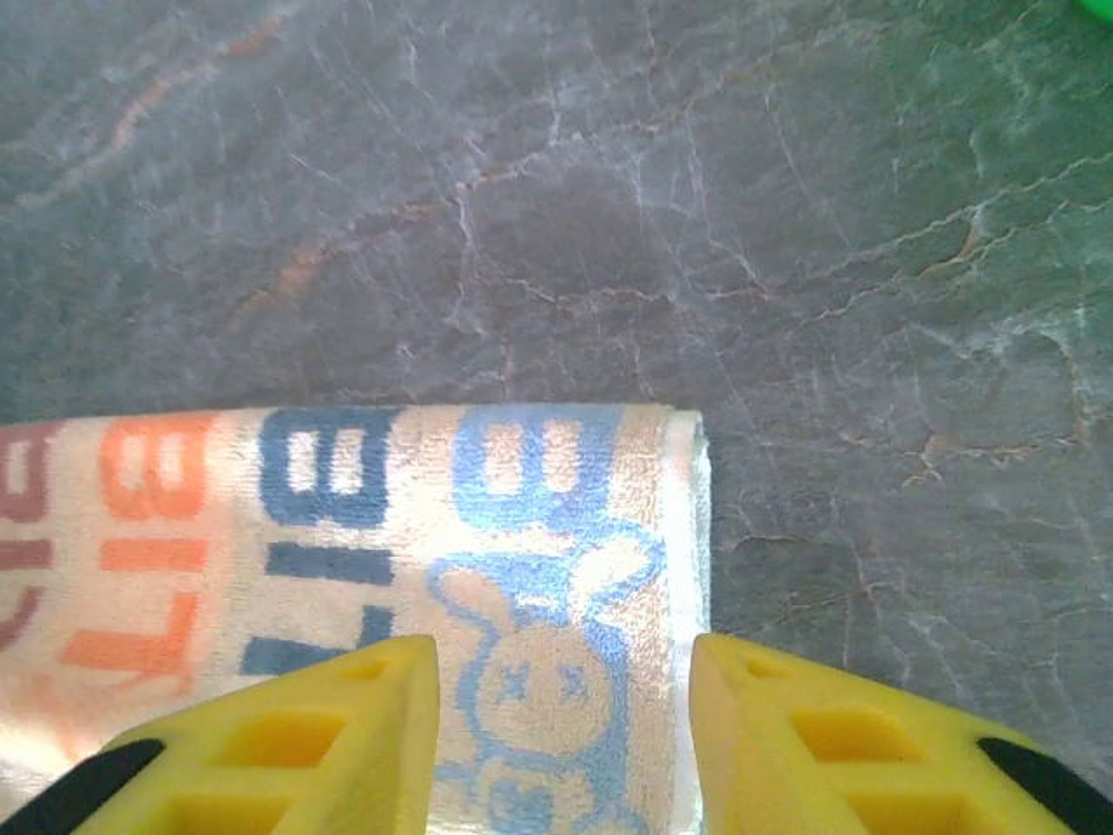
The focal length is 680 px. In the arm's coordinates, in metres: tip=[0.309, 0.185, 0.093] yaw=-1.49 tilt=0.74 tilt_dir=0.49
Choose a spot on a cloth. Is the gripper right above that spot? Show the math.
Cloth: pixel (195, 555)
Spot straight below the gripper: (653, 629)
Error right in the image ≈ -0.132 m
Error up in the image ≈ 0.015 m
Image right, in the arm's axes = (cos(yaw), sin(yaw)) = (cos(-1.49), sin(-1.49)) = (0.081, -0.997)
Image up, in the arm's axes = (-sin(yaw), cos(yaw)) = (0.997, 0.081)
Move = error right * image right + error up * image up = -0.132 * (0.081, -0.997) + 0.015 * (0.997, 0.081) = (0.004, 0.133) m
New position = tip + move = (0.309, 0.185) + (0.004, 0.133) = (0.313, 0.318) m
Length of the move = sqrt(0.004^2 + 0.133^2) = 0.133 m
Lined up (within 0.02 m)? 0.133 >= 0.02, so no
